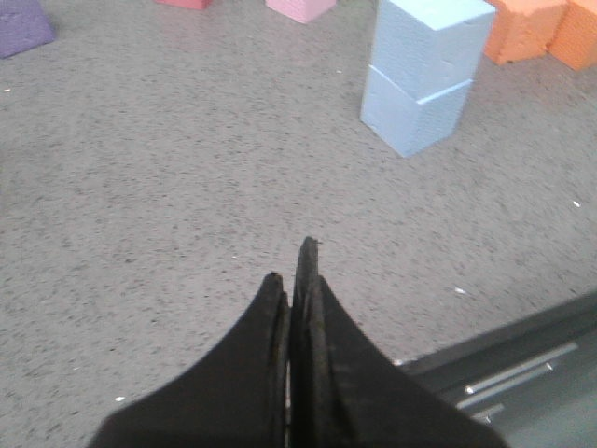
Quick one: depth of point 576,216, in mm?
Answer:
364 mm
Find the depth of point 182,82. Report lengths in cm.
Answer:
45.8 cm
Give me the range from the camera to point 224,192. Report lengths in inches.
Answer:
14.5 in
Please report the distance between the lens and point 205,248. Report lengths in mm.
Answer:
334 mm
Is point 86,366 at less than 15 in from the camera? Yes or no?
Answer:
Yes
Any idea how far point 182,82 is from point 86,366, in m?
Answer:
0.283 m
